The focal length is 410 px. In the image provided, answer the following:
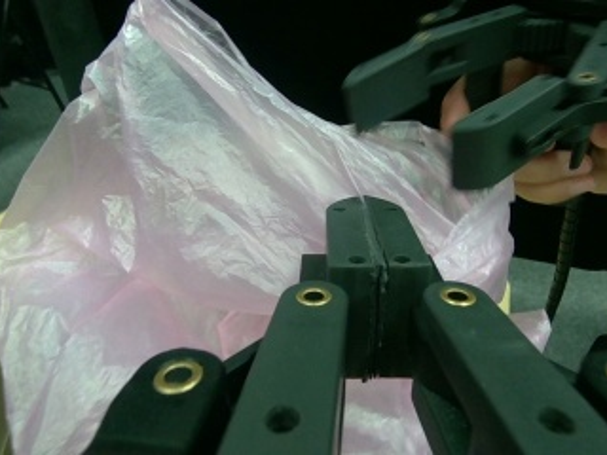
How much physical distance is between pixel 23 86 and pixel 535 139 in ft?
9.062

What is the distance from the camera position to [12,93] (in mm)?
2199

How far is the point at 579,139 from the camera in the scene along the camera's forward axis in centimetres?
14.8

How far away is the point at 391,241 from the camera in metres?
0.088

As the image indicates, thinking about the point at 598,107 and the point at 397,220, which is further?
the point at 598,107

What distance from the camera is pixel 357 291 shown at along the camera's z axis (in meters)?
0.079

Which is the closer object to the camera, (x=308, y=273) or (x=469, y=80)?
(x=308, y=273)

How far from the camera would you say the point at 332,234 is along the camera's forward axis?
0.299 ft

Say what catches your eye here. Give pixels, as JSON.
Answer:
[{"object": "pink film", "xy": [162, 207]}]

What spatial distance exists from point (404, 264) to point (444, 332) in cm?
1.9

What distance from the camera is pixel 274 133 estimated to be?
15.1 centimetres

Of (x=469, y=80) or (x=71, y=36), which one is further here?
(x=71, y=36)

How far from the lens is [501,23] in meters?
0.161

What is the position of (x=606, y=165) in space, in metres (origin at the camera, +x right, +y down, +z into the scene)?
(0.149, -0.030, 0.193)

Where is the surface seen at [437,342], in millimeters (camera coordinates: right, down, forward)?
(22, 19, 66)

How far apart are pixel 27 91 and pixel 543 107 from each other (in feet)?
8.839

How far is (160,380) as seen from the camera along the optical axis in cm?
5.7

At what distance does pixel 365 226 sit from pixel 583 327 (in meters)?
1.414
